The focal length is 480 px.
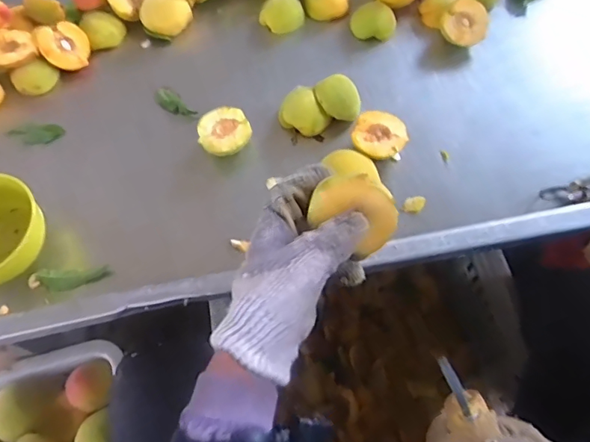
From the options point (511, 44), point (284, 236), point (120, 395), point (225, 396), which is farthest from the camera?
point (511, 44)

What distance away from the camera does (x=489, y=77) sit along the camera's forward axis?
598 millimetres

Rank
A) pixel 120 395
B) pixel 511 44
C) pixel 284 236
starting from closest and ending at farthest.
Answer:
pixel 284 236, pixel 120 395, pixel 511 44

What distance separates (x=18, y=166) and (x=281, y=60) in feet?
1.134

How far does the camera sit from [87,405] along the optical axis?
22.62 inches

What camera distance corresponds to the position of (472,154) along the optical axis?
21.34 inches

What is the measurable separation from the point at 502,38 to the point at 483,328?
16.06 inches

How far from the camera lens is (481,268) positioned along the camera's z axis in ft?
2.080

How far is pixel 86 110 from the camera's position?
588mm

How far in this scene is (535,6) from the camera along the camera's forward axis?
0.622 m

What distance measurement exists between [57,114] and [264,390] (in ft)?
1.468

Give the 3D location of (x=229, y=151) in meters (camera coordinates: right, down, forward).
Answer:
(-0.072, -0.077, 0.520)

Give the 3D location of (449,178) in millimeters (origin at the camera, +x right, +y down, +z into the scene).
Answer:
(170, -49, 538)

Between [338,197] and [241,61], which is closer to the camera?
[338,197]

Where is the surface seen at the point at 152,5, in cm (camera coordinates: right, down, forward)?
(-18.6, -28.2, 60.1)

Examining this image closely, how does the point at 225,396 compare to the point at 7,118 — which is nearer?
the point at 225,396

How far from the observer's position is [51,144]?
0.569 m

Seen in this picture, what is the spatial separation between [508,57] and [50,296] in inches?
23.50

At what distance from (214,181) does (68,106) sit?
0.716 feet

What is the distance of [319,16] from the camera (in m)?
0.632

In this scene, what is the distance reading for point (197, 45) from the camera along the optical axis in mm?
628

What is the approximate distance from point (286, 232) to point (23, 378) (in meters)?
0.420
